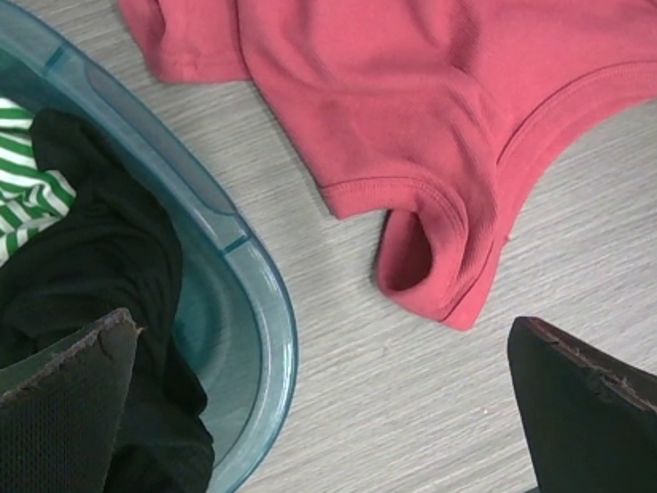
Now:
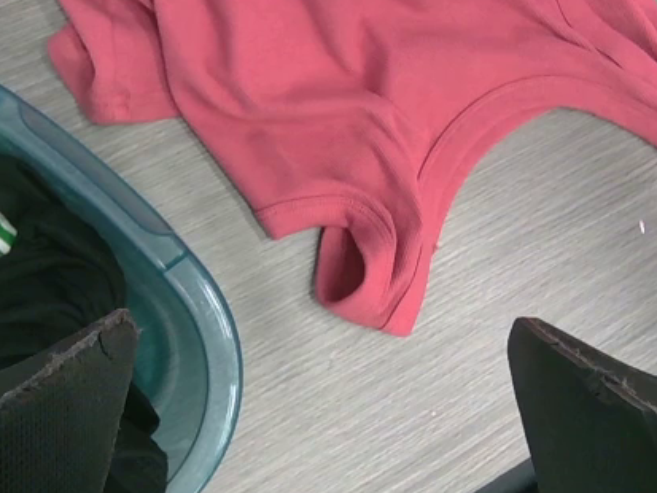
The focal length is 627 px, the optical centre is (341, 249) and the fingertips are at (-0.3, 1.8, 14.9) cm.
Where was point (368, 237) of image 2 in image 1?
[438, 225]
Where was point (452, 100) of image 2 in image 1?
[543, 83]
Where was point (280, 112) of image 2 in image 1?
[357, 83]
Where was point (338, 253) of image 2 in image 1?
[403, 238]
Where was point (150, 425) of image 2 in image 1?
[197, 404]
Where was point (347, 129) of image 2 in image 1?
[426, 107]
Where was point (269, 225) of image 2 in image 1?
[335, 203]
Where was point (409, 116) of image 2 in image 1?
[495, 98]
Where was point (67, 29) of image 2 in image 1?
out of view
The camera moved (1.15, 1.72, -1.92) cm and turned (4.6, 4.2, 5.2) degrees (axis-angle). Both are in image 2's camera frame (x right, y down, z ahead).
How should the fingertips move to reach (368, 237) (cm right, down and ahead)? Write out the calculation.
Same point in image 1: (438, 225)
Lens distortion: small
Without the rotation = (438, 225) rotated by (-4.6, -4.2, -5.2) degrees = (391, 269)
Shift in y = 269 − 237 = 32 px
Pixels from centre = 269 − 249 = 20 px
Depth = (focal length × move down − pixels from centre × move ahead) / shift = (627 × 1.72 − 20 × (-1.92)) / 32 = (1078.44 − (-38.4)) / 32 = 1116.84 / 32 = 34.9 cm
Right of the camera = (x − centre x) × depth / focal length = (368 − 341) × 34.9 / 627 = 1.5 cm
Down from the camera = (y − centre y) × depth / focal length = (237 − 249) × 34.9 / 627 = -0.7 cm
Offset = (right, down, depth) − fingertips = (1.5, -0.7, 34.9) − (-0.3, 1.8, 14.9) = (1.8, -2.5, 20.0) cm
Would closing now pinch that exact spot? no
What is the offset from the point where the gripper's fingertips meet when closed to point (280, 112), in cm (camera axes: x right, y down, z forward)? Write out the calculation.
Same point in image 1: (357, 83)
Lens distortion: small
Without the rotation = (357, 83) rotated by (-4.6, -4.2, -5.2) degrees = (299, 137)
Shift in y = 137 − 112 = 25 px
Pixels from centre = 137 − 249 = -112 px
Depth = (focal length × move down − pixels from centre × move ahead) / shift = (627 × 1.72 − (-112) × (-1.92)) / 25 = (1078.44 − 215.04) / 25 = 863.4 / 25 = 34.5 cm
Right of the camera = (x − centre x) × depth / focal length = (280 − 341) × 34.5 / 627 = -3.4 cm
Down from the camera = (y − centre y) × depth / focal length = (112 − 249) × 34.5 / 627 = -7.5 cm
Offset = (right, down, depth) − fingertips = (-3.4, -7.5, 34.5) − (-0.3, 1.8, 14.9) = (-3.1, -9.3, 19.6) cm
Would closing now pinch that exact spot? no
